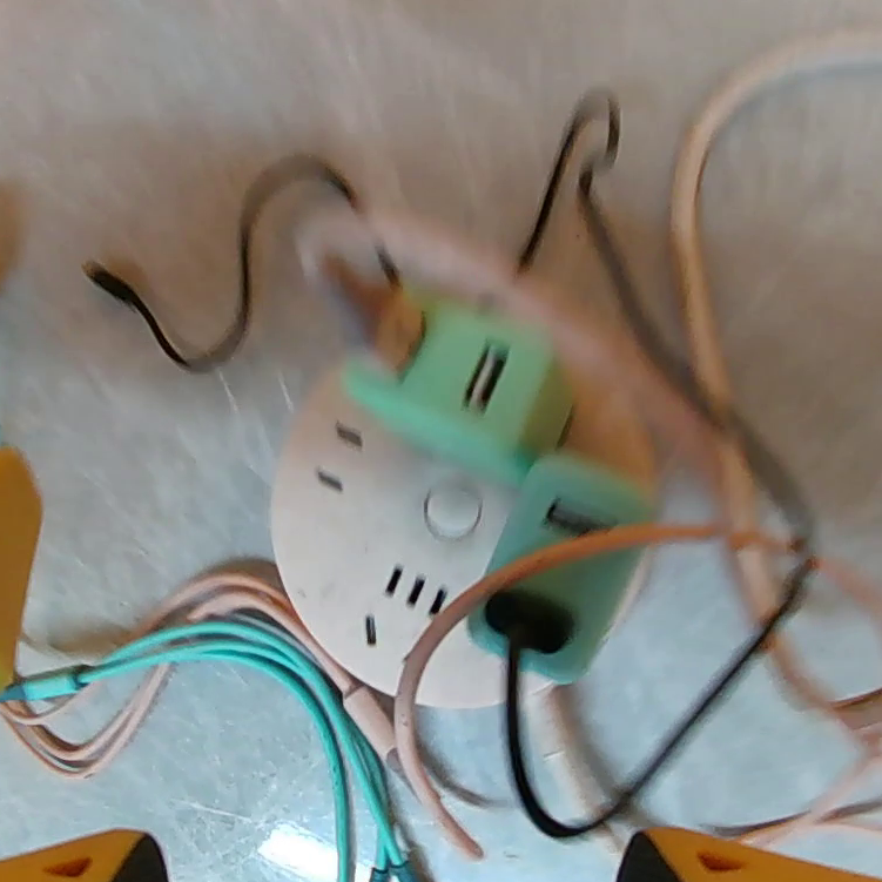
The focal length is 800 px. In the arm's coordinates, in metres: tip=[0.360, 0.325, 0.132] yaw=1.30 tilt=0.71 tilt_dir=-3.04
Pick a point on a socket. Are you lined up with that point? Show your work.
Socket: pixel (377, 563)
Going straight down, the gripper lands at: (524, 708)
Error right in the image ≈ -0.033 m
Error up in the image ≈ 0.042 m
Image right, in the arm's axes = (cos(yaw), sin(yaw)) = (cos(1.30), sin(1.30)) = (0.267, 0.964)
Image up, in the arm's axes = (-sin(yaw), cos(yaw)) = (-0.964, 0.267)
Move = error right * image right + error up * image up = -0.033 * (0.267, 0.964) + 0.042 * (-0.964, 0.267) = (-0.049, -0.021) m
Target = tip + move = (0.360, 0.325) + (-0.049, -0.021) = (0.311, 0.304) m
Length of the move = sqrt((-0.049)^2 + (-0.021)^2) = 0.053 m
Lined up (within 0.02 m)? 0.053 >= 0.02, so no
